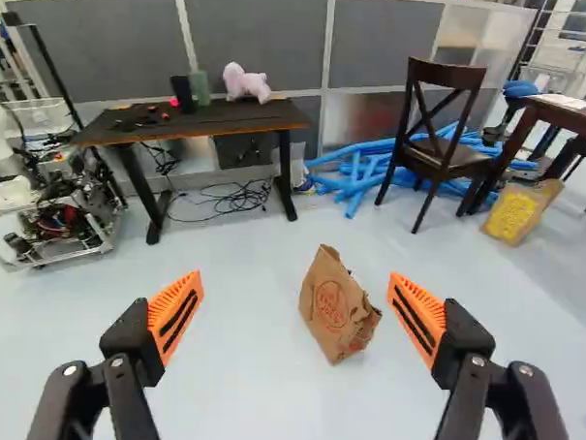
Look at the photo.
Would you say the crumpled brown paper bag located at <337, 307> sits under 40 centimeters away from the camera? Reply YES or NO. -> NO
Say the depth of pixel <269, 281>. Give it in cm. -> 120.6 centimeters
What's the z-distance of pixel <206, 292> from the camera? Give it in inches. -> 45.6 inches
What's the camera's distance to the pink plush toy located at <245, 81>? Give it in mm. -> 1450 millimeters
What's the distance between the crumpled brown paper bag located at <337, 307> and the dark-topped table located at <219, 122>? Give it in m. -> 1.032 meters
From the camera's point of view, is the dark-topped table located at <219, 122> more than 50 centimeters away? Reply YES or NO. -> YES
